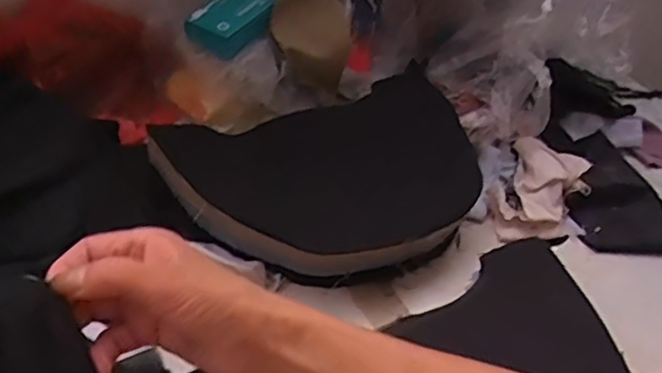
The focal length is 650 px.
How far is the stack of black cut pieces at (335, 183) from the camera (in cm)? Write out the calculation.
Opposite edges: (191, 219), (475, 149)
Real size ~ 26.9 cm
Size in the image = sqrt((475 - 191)**2 + (219 - 149)**2) = 292 px
Distance = focal length * real size / size in the image = 650 * 26.9 / 292 = 59.9 cm
